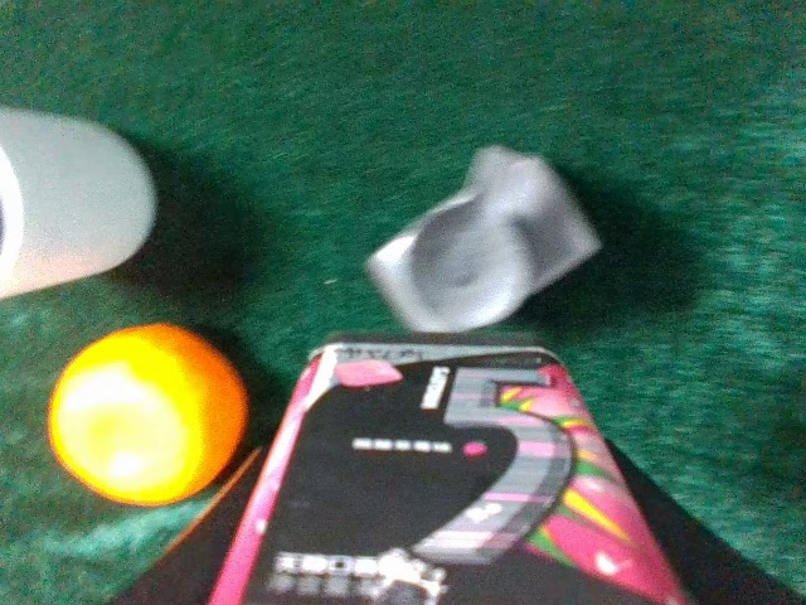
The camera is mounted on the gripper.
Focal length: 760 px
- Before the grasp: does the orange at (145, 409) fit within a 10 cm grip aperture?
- yes
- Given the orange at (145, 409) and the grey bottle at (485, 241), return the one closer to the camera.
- The nearer one is the grey bottle.
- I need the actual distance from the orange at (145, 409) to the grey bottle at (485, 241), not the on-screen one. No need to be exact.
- approx 16 cm
